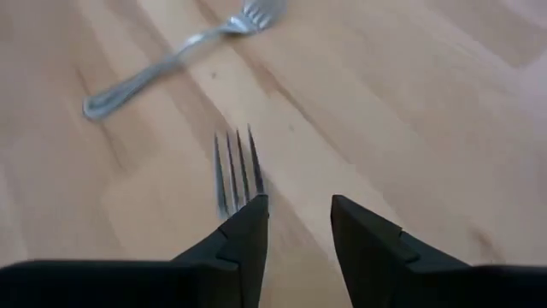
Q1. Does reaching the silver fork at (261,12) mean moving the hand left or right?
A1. Left.

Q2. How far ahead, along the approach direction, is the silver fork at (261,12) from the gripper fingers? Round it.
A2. Roughly 16 cm.

